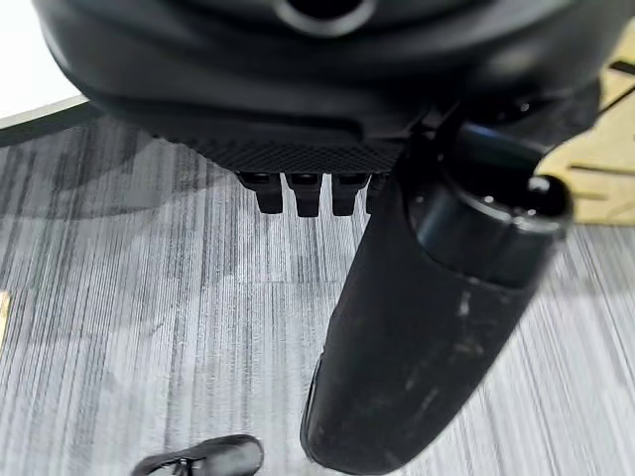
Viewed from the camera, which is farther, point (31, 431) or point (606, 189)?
point (606, 189)

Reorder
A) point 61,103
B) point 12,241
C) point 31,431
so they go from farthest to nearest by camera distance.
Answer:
point 12,241 → point 31,431 → point 61,103

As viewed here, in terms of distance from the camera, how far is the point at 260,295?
0.61m

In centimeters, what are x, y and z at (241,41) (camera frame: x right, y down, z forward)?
(-1.2, -2.7, 3.9)

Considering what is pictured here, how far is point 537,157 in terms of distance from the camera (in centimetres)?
4.7

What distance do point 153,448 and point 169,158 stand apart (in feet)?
1.91

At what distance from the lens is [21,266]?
0.56 meters

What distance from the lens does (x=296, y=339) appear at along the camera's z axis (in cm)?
59.0

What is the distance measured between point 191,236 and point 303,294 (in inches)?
10.43

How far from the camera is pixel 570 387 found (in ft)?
2.17

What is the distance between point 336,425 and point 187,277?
0.60 meters

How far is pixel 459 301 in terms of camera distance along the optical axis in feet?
0.16

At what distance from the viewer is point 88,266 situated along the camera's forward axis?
582mm

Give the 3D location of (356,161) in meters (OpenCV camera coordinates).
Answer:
(0.006, -0.023, 0.075)

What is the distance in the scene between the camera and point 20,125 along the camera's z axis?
26.4cm

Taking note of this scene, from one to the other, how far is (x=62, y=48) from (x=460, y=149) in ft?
0.20

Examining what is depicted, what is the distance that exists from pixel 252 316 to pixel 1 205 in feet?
1.82

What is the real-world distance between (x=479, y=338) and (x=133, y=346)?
0.64 metres

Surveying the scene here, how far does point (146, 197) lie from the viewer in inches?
25.62

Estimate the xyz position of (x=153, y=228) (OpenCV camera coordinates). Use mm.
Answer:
(-372, -47, 628)

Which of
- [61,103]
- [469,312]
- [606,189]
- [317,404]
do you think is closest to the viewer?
[469,312]

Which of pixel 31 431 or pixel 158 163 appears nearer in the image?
pixel 31 431

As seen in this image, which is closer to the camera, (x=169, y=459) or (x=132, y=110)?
(x=132, y=110)
